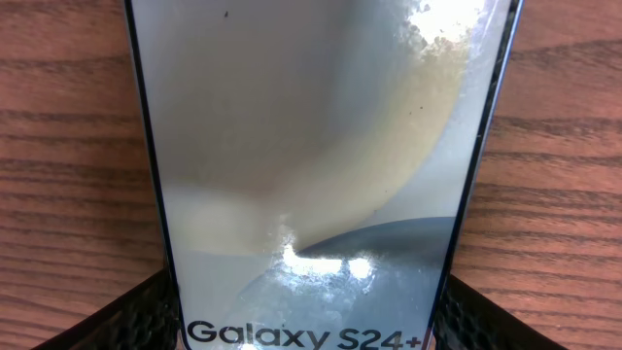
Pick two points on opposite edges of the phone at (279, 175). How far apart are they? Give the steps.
True size: about 7.2 cm
Opposite edges: (153, 175), (474, 175)
Size in the image = 474 - 153 = 321 px
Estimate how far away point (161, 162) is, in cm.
7.0
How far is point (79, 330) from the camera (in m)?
0.06
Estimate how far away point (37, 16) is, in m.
0.07
